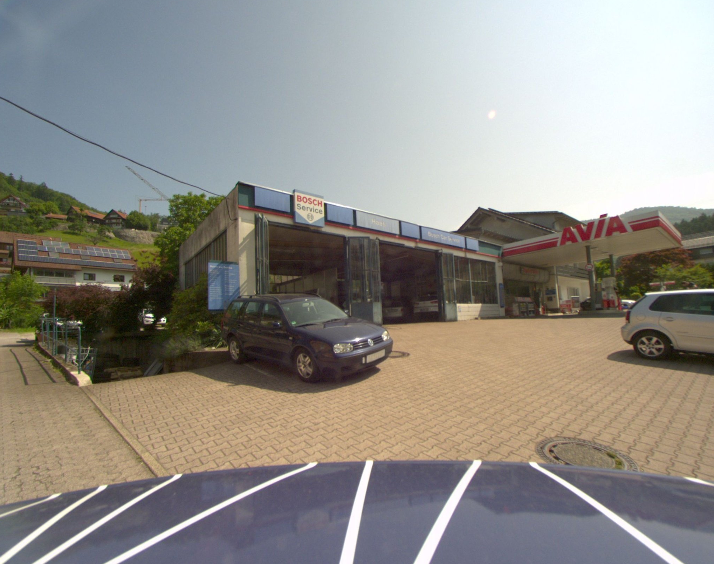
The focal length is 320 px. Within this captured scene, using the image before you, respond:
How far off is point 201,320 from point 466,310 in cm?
1351

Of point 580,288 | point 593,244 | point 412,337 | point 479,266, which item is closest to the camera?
point 412,337

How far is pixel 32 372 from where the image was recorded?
8.11 metres

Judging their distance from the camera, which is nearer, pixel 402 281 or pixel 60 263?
pixel 402 281

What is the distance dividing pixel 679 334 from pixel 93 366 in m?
16.5

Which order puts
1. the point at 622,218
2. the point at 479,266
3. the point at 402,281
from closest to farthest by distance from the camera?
the point at 622,218, the point at 479,266, the point at 402,281

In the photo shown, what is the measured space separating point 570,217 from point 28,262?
2800 inches

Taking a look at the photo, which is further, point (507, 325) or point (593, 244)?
point (593, 244)

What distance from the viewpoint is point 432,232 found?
53.9 feet

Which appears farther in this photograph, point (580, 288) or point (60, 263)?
point (60, 263)

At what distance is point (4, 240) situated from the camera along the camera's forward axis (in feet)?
229

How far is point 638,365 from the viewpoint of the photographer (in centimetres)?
639

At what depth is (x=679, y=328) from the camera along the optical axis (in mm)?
5934

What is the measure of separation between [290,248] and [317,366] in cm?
1103

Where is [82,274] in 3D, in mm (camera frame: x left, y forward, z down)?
(45217, 54866, -1171)

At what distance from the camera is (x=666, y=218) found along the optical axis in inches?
622

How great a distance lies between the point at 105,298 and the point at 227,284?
370 inches

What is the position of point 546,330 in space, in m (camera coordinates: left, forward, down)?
(-7.31, 11.88, 1.88)

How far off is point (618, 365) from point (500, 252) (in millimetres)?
15150

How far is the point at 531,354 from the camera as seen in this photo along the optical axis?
7803 mm

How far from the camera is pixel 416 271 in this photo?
23.6 metres

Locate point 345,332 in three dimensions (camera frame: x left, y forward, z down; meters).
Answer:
(0.19, 5.86, 0.94)

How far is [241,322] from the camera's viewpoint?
22.4 feet
